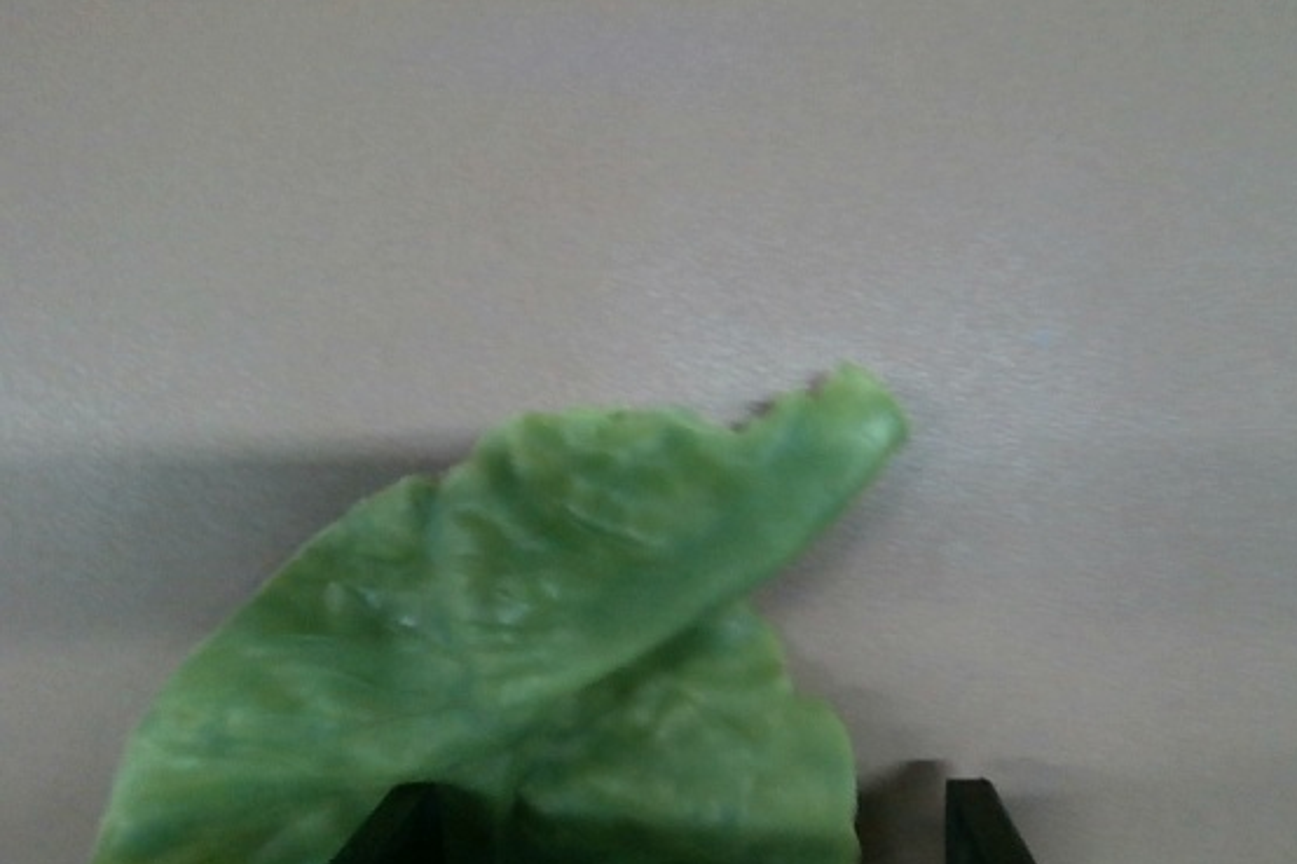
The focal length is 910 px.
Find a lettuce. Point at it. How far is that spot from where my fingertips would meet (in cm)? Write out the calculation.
Where the fingertips would meet: at (695, 799), depth ≈ 16.4 cm
Lettuce: at (523, 631), depth ≈ 13.9 cm
Ahead = object depth − fingertip depth = 13.9 − 16.4 = -2.5 cm
Right of the fingertips ≈ -2.5 cm
Down from the fingertips ≈ -3.5 cm
Total distance = √(ahead² + right² + down²) = √((-2.5)² + (-2.5)² + (-3.5)²) = 5.0 cm
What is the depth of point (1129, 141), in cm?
15.8
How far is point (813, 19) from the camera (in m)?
0.154
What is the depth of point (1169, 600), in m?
0.158
